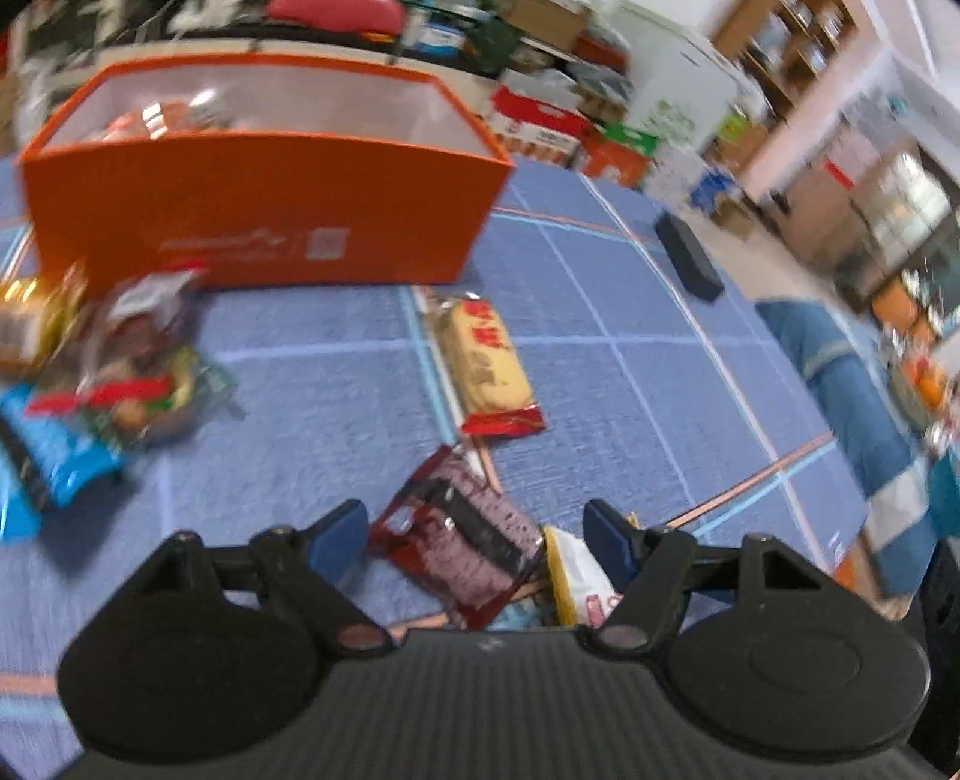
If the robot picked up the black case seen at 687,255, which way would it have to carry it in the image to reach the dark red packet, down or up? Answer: down
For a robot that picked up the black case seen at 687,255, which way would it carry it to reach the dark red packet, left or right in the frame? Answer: left
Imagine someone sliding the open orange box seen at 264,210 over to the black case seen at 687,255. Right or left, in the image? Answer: right
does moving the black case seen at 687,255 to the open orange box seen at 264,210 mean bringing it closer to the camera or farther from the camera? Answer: closer
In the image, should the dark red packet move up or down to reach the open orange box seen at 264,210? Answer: up
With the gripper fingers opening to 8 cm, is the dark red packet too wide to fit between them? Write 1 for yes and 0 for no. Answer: 0
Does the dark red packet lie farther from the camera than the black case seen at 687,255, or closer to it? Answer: closer
